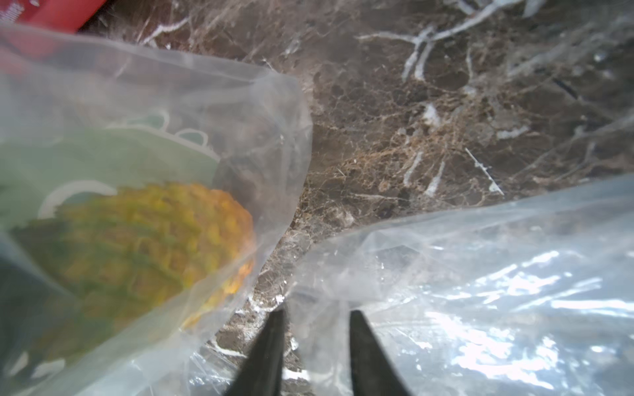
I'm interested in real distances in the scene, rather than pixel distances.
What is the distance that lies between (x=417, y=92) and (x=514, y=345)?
166mm

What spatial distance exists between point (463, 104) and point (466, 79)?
1.5cm

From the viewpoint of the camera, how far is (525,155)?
0.134 m

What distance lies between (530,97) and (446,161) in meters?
0.055

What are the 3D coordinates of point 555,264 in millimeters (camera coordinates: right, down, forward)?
(144, 37, 132)

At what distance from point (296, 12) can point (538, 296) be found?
254 millimetres

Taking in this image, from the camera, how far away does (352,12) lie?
165mm

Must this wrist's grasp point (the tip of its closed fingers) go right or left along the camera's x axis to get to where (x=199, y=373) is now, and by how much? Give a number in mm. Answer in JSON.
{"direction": "left", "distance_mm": 125}

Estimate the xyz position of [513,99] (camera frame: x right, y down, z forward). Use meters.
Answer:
(0.121, -0.056, 0.134)

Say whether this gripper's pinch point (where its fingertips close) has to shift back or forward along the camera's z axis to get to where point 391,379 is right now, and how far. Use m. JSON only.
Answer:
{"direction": "back", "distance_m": 0.035}

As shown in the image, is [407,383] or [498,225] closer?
[498,225]

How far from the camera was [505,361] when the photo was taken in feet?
0.470

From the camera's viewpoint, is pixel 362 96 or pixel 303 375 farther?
pixel 303 375

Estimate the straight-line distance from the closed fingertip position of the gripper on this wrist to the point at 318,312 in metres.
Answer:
0.101

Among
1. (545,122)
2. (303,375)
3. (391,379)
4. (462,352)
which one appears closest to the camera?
(391,379)

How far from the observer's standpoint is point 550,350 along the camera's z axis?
0.135 m

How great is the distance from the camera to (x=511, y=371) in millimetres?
142

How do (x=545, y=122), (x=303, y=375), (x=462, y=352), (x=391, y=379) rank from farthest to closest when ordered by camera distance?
(x=303, y=375), (x=462, y=352), (x=545, y=122), (x=391, y=379)

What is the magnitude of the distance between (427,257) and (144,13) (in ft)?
1.184

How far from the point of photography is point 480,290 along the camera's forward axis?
5.74 inches

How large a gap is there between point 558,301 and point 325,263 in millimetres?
146

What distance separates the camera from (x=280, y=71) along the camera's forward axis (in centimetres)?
18.8

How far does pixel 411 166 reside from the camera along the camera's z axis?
0.513ft

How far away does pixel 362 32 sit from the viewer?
6.41 inches

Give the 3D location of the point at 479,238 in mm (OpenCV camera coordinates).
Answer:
(108, 25, 144)

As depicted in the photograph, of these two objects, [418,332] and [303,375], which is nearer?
[418,332]

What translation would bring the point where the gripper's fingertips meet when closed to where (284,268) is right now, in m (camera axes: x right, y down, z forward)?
(-0.027, 0.008, 0.102)
